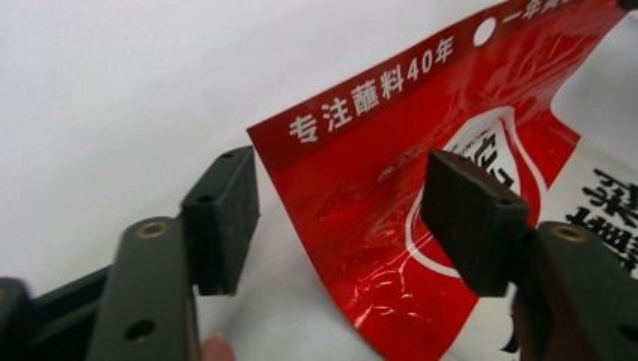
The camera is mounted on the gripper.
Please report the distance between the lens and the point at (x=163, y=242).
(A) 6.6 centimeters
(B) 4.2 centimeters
A
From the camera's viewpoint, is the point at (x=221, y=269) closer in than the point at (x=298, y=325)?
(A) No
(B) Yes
B
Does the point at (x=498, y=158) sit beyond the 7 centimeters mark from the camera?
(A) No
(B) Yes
B
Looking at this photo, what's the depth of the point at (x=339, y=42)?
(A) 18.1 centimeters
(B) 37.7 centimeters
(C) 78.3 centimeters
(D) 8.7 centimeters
A
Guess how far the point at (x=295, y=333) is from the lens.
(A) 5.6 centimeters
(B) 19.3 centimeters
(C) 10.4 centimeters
C
